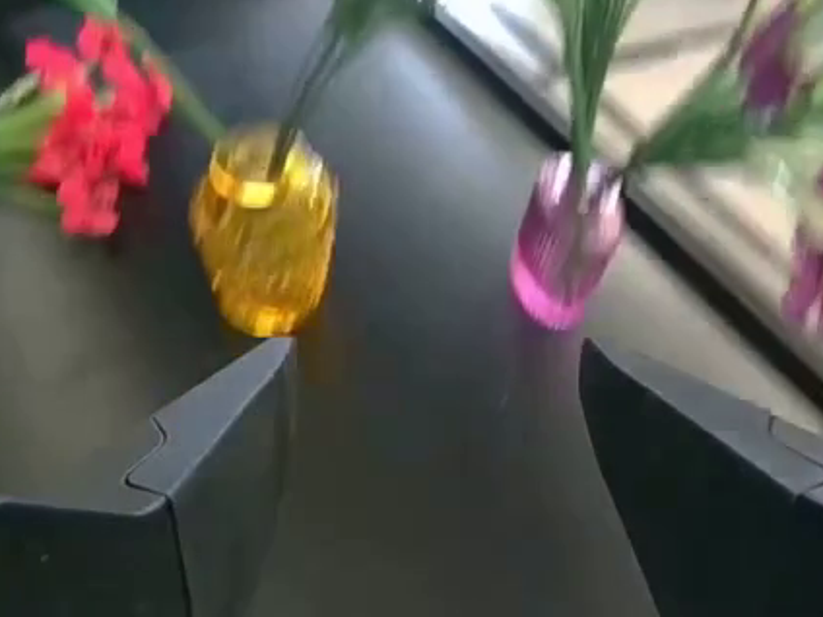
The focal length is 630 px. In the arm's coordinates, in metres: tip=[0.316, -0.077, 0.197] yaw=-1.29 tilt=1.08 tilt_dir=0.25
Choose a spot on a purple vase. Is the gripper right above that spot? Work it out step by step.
Purple vase: at (565, 237)
Spot straight below the gripper: below the image
Error right in the image ≈ 0.090 m
Error up in the image ≈ 0.172 m
Image right, in the arm's axes = (cos(yaw), sin(yaw)) = (cos(-1.29), sin(-1.29)) = (0.277, -0.961)
Image up, in the arm's axes = (-sin(yaw), cos(yaw)) = (0.961, 0.277)
Move = error right × image right + error up × image up = 0.090 × (0.277, -0.961) + 0.172 × (0.961, 0.277) = (0.190, -0.039) m
New position = tip + move = (0.316, -0.077) + (0.190, -0.039) = (0.506, -0.116) m
Length of the move = √(0.190² + (-0.039)²) = 0.194 m
Lined up (within 0.02 m)? 0.194 ≥ 0.02, so no
